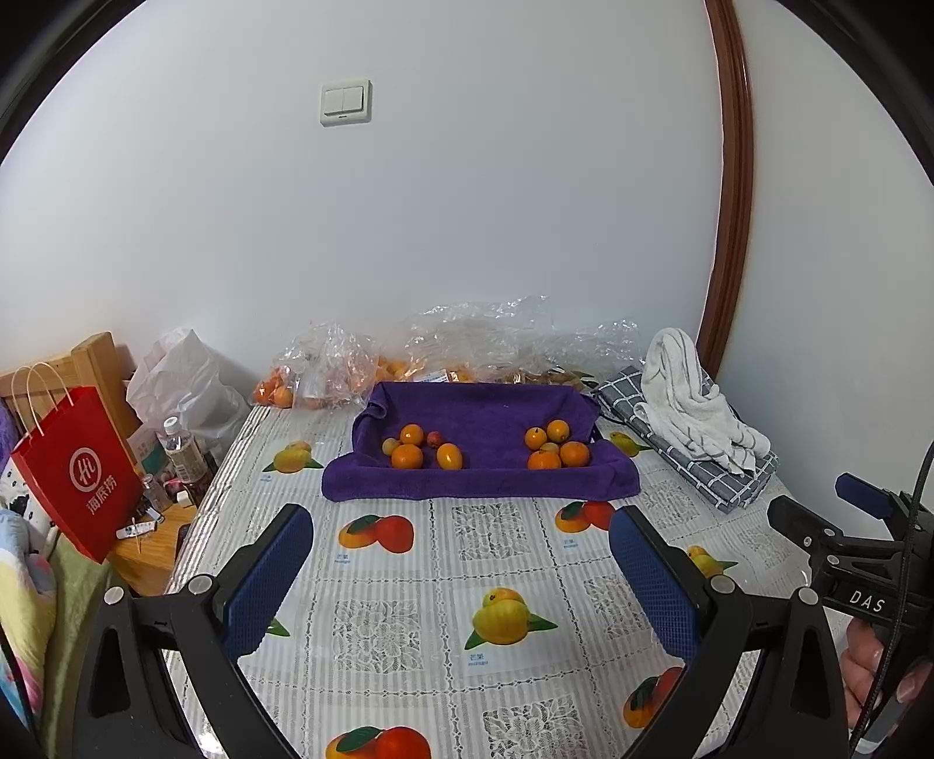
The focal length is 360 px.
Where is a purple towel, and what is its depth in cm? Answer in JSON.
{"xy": [479, 481], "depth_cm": 41.3}
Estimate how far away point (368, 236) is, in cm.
56.5
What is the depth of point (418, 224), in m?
0.564
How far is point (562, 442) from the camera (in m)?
0.501
